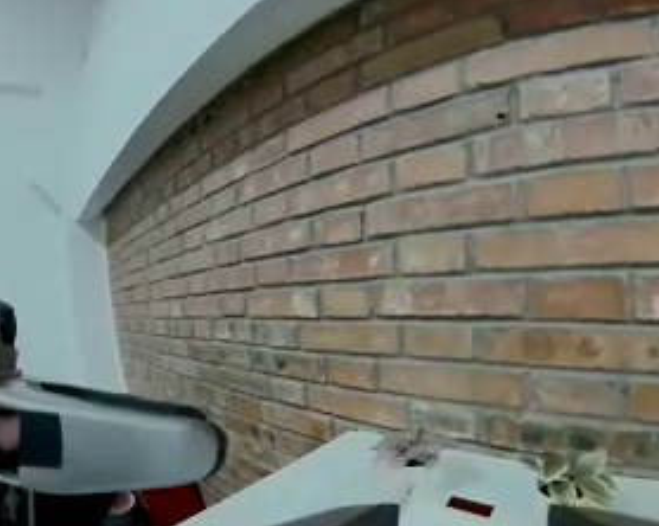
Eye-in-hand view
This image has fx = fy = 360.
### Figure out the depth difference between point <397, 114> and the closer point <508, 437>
0.135 meters

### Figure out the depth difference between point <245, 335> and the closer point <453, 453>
0.389 meters

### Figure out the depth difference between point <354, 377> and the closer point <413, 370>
0.087 meters

